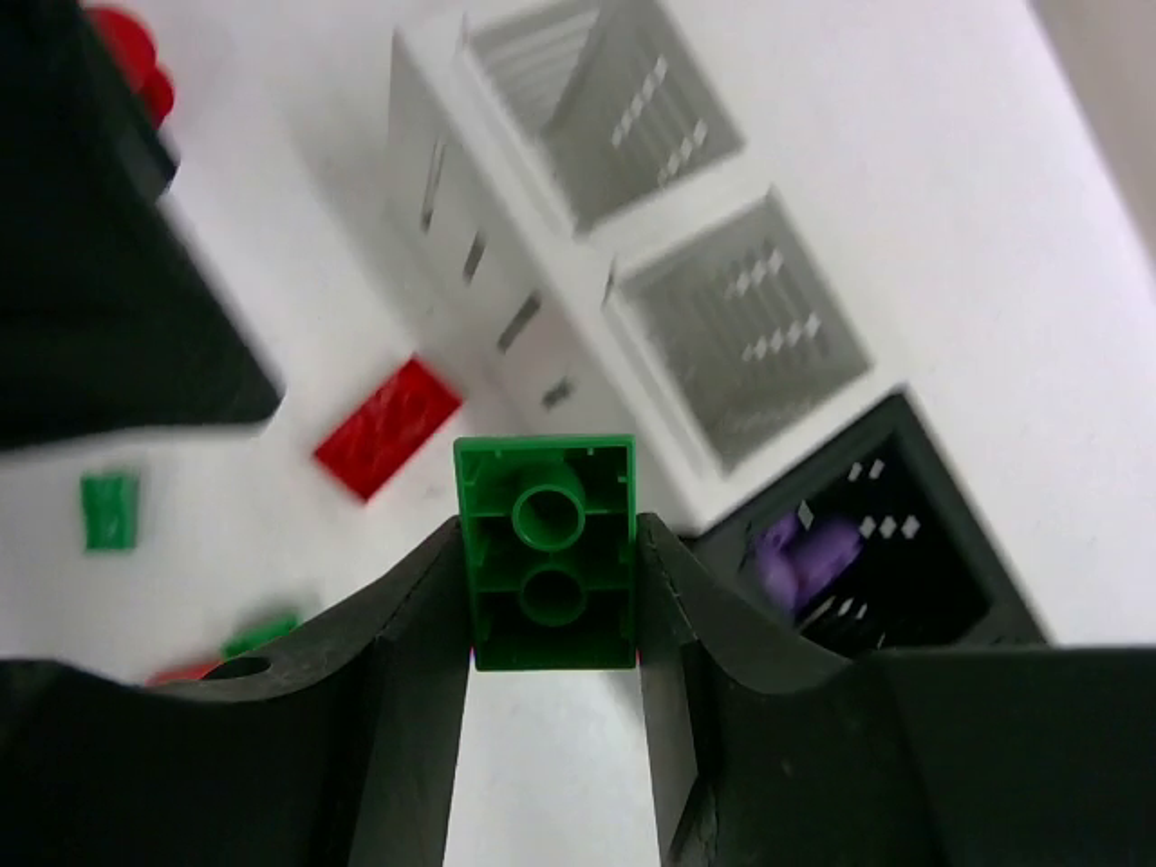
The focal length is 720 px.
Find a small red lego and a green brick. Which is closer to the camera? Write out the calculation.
Small red lego: pixel (380, 438), depth ≈ 31.1 cm
Green brick: pixel (544, 501), depth ≈ 13.3 cm
Compare the depths: 13.3 < 31.1
Answer: green brick
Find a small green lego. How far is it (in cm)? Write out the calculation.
Position in the image: (111, 495)
Edge pixels: (110, 474), (110, 550)
Apparent size = 550 - 474 = 76 px
Real size ≈ 3.1 cm
Distance = focal length × real size / apparent size = 720 × 3.1 / 76 = 29.4 cm
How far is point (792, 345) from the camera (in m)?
0.287
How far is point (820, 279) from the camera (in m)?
0.255
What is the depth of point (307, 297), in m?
0.328
